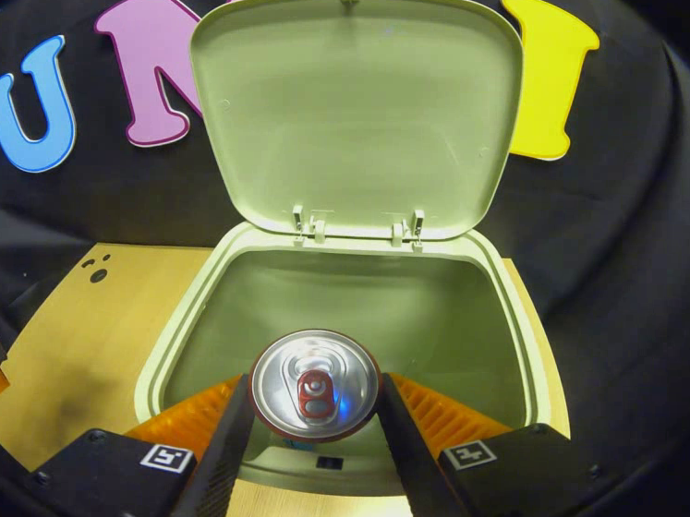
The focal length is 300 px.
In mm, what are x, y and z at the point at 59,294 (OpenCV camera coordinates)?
(-706, 106, 481)

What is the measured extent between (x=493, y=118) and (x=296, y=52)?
116 millimetres

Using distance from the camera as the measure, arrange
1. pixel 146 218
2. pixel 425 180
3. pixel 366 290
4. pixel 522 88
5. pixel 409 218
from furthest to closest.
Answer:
pixel 146 218, pixel 366 290, pixel 409 218, pixel 425 180, pixel 522 88

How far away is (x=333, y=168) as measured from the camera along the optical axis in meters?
0.178

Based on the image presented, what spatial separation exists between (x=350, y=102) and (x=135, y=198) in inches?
19.62

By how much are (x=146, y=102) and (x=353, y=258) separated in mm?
371

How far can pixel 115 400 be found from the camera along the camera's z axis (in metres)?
0.300

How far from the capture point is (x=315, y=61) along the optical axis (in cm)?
12.5

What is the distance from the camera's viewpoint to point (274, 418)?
0.113 m

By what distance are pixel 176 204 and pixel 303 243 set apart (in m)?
0.383

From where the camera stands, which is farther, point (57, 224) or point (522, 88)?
point (57, 224)

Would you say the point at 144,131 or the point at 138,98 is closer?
the point at 138,98

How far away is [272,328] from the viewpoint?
0.289 metres

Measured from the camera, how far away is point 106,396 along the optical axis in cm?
30.1

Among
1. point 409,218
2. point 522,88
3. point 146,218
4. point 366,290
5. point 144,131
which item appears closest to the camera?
point 522,88

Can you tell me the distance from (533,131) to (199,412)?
471 millimetres

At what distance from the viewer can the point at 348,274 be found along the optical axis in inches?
10.11

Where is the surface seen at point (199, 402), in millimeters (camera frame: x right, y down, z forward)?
(-61, 72, 104)

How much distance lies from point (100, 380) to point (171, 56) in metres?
0.557

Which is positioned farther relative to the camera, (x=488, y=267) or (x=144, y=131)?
(x=144, y=131)

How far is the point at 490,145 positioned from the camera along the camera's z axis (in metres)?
0.151

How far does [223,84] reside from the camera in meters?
0.133

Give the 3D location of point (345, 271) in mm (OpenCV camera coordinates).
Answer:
(0, 13, 251)
